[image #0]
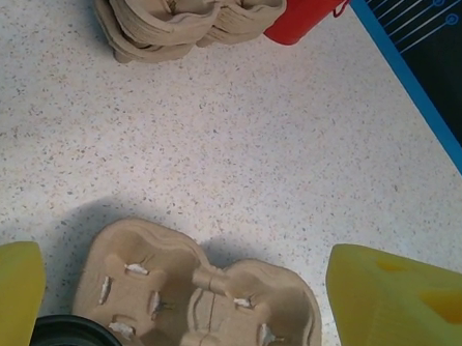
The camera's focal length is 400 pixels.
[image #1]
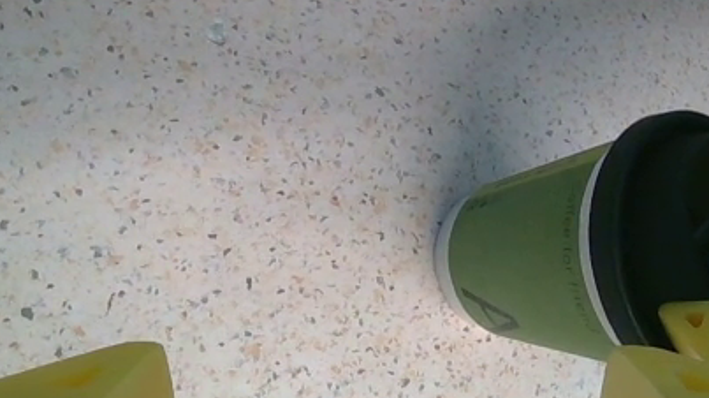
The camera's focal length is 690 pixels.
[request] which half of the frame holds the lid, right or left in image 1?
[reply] right
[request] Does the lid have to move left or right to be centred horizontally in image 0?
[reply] right
